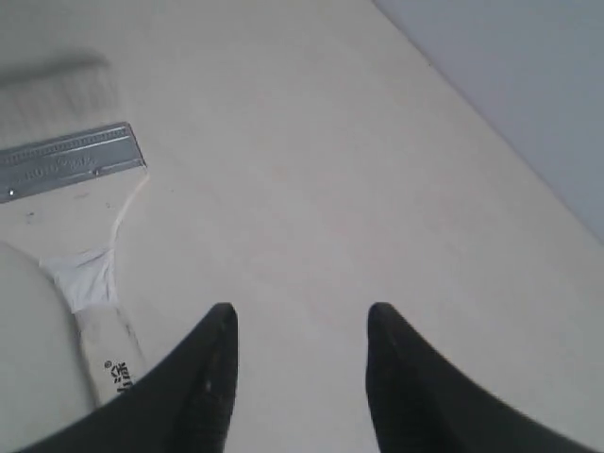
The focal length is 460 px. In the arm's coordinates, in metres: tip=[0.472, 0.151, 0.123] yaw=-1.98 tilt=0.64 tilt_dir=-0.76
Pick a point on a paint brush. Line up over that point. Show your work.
Paint brush: at (70, 164)
Going straight down, the gripper lands at: (230, 329)
Error right in the image ≈ -0.090 m
Error up in the image ≈ 0.084 m
Image right, in the arm's axes = (cos(yaw), sin(yaw)) = (cos(-1.98), sin(-1.98)) = (-0.398, -0.917)
Image up, in the arm's axes = (-sin(yaw), cos(yaw)) = (0.917, -0.398)
Move = error right × image right + error up × image up = -0.090 × (-0.398, -0.917) + 0.084 × (0.917, -0.398) = (0.113, 0.049) m
New position = tip + move = (0.472, 0.151) + (0.113, 0.049) = (0.585, 0.200) m
Distance to move = √(0.113² + 0.049²) = 0.123 m
Lined up before the move (within 0.02 m)? 0.123 ≥ 0.02, so no
